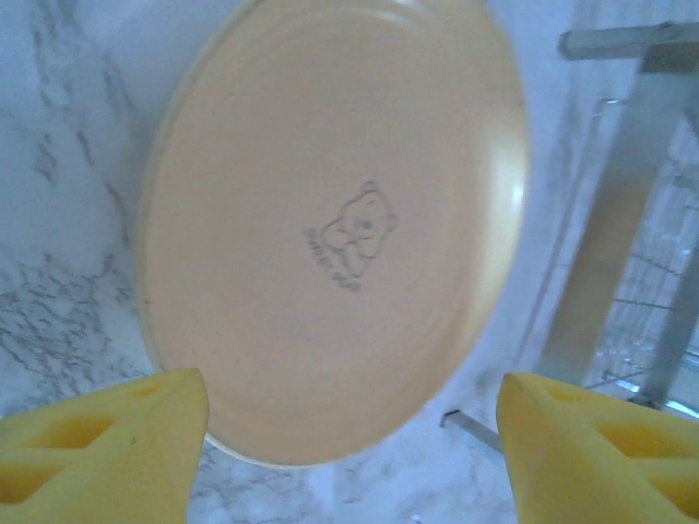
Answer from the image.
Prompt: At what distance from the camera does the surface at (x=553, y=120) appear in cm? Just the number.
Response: 28.3

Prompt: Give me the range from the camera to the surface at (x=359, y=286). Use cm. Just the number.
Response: 20.4

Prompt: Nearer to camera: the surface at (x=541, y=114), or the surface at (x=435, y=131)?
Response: surface at (x=435, y=131)

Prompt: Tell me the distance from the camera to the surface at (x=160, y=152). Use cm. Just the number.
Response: 13.1

